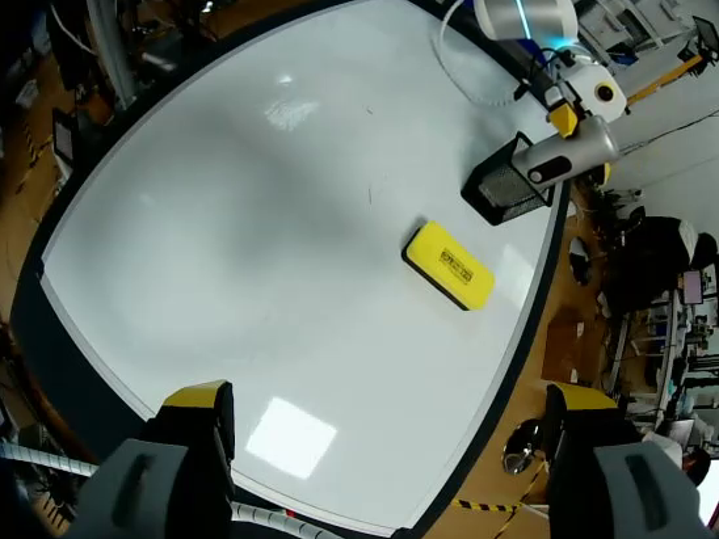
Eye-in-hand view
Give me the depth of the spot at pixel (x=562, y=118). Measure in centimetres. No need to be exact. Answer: 18cm
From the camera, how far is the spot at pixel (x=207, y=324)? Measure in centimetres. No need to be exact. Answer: 23cm
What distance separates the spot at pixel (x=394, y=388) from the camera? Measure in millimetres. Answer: 270mm
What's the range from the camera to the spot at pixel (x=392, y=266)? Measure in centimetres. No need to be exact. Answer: 29cm
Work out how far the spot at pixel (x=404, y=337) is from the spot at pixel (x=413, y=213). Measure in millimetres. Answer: 142mm
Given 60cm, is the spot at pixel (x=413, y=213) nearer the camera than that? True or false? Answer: True
